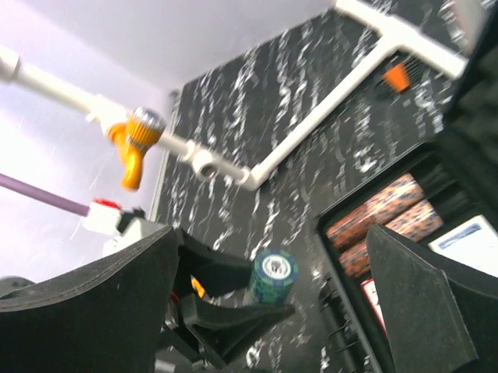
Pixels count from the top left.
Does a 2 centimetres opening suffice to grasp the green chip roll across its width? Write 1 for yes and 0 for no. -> 0
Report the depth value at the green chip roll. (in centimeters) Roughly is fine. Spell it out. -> Twenty-nine centimetres.
